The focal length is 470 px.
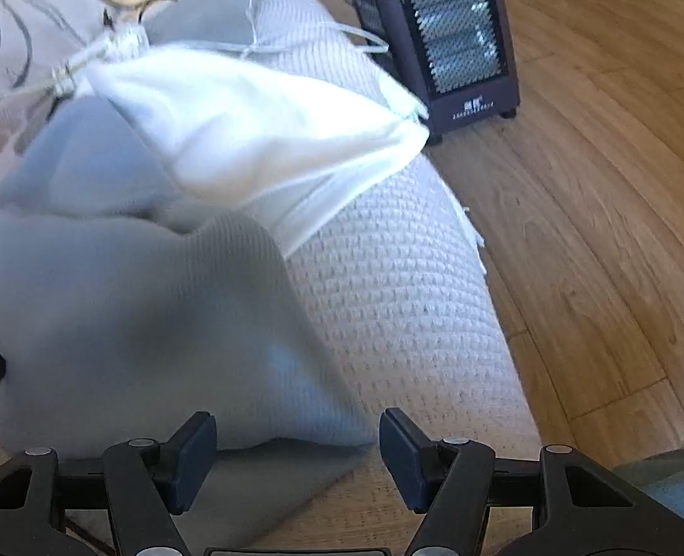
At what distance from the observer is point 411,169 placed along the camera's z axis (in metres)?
0.344

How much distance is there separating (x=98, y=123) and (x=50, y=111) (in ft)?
1.148

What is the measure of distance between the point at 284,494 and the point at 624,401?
0.523 meters

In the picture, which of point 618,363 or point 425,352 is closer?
point 425,352

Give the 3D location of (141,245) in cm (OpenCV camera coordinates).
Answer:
(-8.9, -1.5, 19.7)

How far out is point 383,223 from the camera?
29.1 centimetres

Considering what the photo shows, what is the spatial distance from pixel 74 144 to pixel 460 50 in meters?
0.754

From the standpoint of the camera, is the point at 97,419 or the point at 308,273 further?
the point at 308,273

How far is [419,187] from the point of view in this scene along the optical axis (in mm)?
331

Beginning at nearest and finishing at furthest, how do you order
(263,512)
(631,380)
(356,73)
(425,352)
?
(263,512), (425,352), (356,73), (631,380)

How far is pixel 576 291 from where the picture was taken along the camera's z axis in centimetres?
64.7

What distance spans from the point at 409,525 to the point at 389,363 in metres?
0.080

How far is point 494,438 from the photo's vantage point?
0.215 m

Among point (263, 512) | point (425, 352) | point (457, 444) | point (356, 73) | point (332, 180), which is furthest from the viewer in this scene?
point (356, 73)

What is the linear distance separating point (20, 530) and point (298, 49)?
49.0cm

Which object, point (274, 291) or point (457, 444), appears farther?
point (274, 291)

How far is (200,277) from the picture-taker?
0.192m

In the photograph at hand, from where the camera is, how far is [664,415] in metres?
0.489

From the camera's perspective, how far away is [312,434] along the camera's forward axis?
18.3cm

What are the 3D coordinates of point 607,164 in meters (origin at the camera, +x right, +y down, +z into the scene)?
(0.514, -0.222, 0.792)

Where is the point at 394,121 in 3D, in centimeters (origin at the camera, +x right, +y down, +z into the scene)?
(3.7, -10.7, 31.1)

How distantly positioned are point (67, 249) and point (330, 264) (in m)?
0.144

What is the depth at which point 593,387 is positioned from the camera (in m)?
0.548
